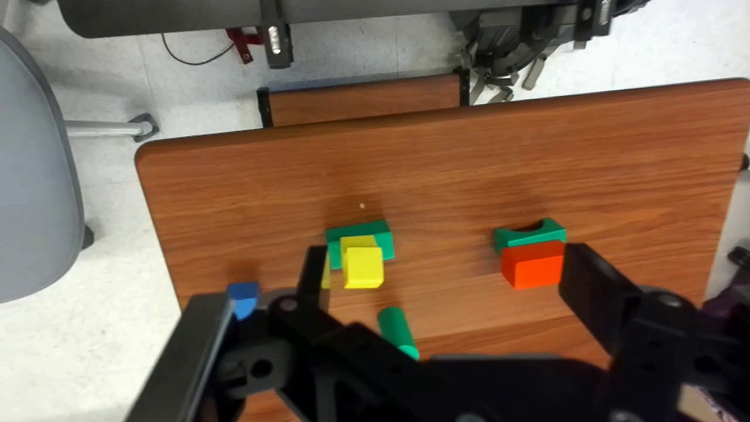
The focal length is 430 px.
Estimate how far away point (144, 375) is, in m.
1.35
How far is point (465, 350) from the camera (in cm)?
51.8
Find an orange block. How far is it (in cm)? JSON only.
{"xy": [529, 261], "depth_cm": 39.7}
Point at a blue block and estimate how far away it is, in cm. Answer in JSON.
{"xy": [243, 292], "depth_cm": 40.6}
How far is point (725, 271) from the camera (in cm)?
154.0
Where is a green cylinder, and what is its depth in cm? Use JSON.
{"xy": [391, 318], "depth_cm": 45.6}
